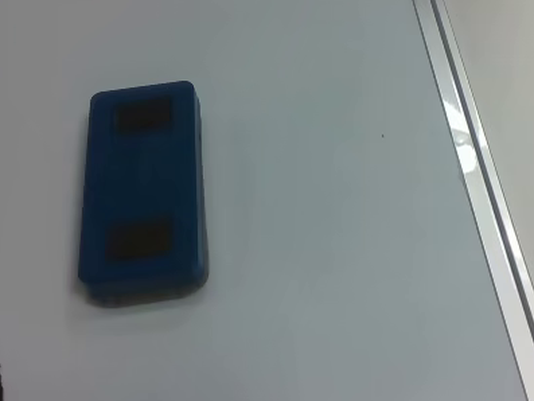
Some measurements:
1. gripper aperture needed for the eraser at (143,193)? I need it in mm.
Just about 55 millimeters.
